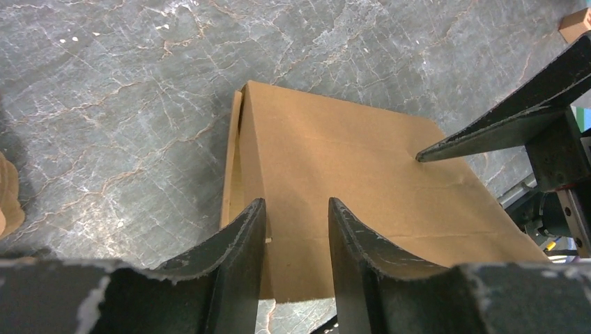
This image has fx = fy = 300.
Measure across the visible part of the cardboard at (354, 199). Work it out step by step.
True size ≈ 21.4 cm
Opposite edges: (224, 187), (506, 215)
Apparent size = √((506 − 224)² + (215 − 187)²) = 283 px
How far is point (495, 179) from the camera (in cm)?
38.2
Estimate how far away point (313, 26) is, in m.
0.280
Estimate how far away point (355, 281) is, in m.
0.076
